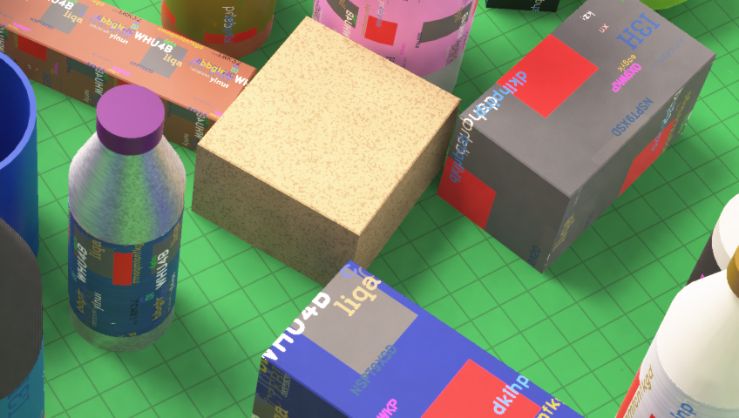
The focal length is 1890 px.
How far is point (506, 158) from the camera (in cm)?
97.2
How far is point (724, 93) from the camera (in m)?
1.105
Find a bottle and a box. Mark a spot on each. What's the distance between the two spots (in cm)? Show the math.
Bottle: at (125, 224), depth: about 86.0 cm
Box: at (572, 126), depth: about 98.2 cm
Difference across the image: about 22.3 cm
Depth difference = 98.2 - 86.0 = 12.2 cm
Straight-line distance = sqrt(difference across the image^2 + depth difference^2) = sqrt(22.3^2 + 12.2^2) = 25.4 cm
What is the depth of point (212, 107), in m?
1.004
